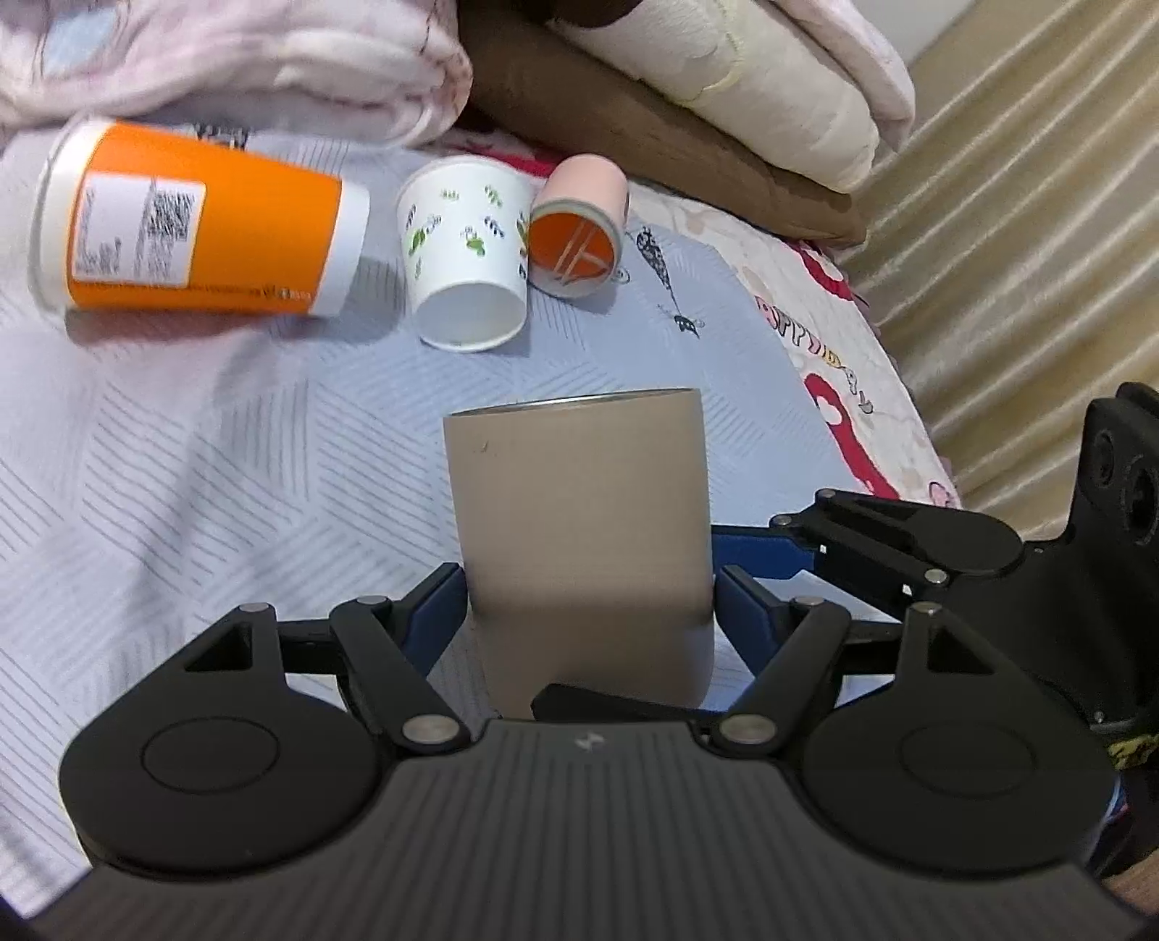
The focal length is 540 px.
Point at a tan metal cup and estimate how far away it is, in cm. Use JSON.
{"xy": [580, 529], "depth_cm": 11.8}
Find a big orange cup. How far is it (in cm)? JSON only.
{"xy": [196, 225], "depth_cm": 13.8}
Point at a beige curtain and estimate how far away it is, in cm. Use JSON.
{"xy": [1015, 254], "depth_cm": 76.6}
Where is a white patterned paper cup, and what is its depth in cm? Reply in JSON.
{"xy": [464, 254], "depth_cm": 21.6}
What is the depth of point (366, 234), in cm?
25.7
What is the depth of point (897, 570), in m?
0.141
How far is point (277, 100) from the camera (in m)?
0.236
